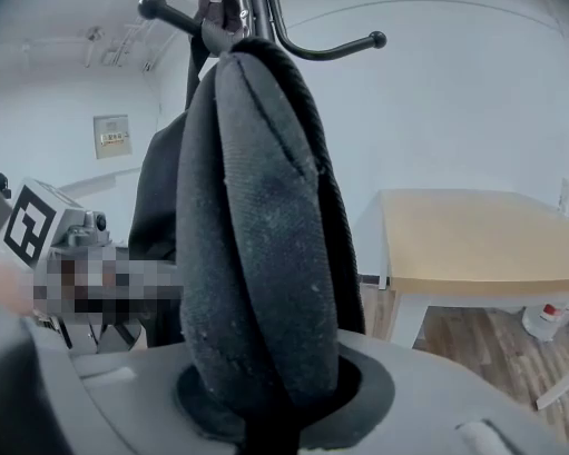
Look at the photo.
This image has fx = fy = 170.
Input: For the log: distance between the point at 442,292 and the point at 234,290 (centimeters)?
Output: 26.4 cm
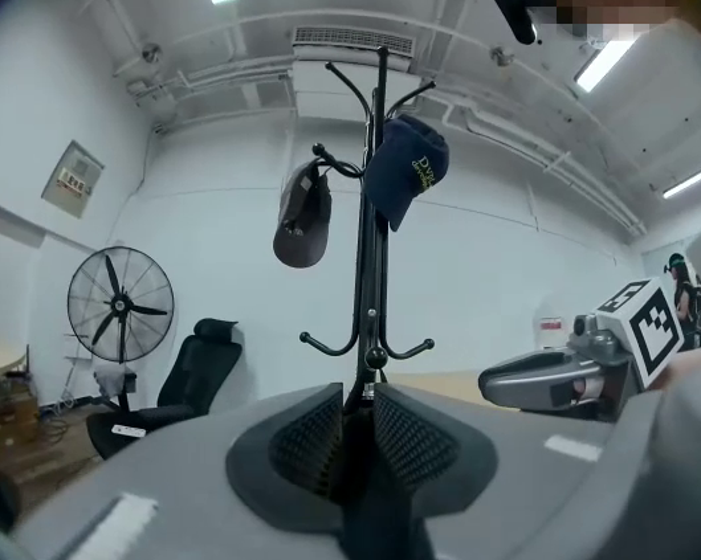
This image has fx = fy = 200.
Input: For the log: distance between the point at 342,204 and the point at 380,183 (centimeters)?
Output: 129.1 cm
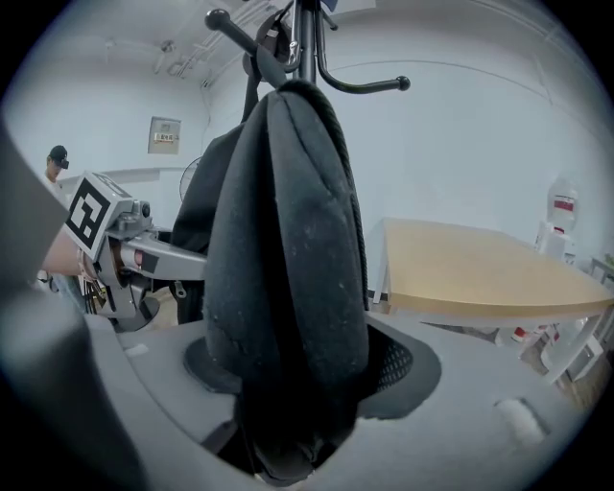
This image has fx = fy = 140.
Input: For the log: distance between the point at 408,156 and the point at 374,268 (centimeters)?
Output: 90.4 cm
